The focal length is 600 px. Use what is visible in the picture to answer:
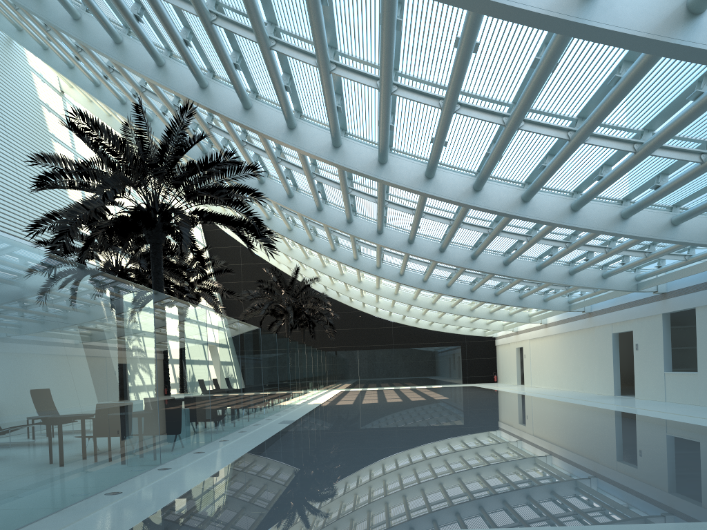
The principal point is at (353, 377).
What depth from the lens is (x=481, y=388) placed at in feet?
115

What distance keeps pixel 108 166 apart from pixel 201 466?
5.97 metres

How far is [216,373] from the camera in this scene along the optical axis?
40.9 feet

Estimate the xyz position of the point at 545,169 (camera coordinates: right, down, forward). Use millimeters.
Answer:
(3185, -3439, 9969)

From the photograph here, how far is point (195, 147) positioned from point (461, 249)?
27.9 ft

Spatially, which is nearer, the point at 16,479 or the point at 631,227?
the point at 16,479

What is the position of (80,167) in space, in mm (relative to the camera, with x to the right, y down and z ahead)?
(-4676, -3591, 10308)

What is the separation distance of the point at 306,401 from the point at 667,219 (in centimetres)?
1789

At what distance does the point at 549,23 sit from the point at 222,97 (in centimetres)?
789

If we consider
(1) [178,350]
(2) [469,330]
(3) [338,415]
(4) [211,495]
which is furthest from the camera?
(2) [469,330]

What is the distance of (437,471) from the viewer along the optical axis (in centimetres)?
783

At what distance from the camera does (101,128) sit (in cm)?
1151

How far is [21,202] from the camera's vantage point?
18768 mm

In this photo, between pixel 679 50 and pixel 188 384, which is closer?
pixel 679 50

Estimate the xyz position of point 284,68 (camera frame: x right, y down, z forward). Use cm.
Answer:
(-117, -521, 1016)

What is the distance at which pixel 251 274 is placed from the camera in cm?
4290

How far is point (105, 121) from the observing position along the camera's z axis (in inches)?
952

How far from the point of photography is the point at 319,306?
30.0m

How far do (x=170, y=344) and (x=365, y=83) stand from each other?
4.98m

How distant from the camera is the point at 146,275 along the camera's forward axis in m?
19.4

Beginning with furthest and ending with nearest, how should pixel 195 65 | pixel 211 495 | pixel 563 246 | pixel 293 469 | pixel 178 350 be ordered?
pixel 563 246 → pixel 195 65 → pixel 178 350 → pixel 293 469 → pixel 211 495

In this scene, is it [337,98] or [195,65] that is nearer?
[337,98]

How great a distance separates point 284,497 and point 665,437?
7065 mm
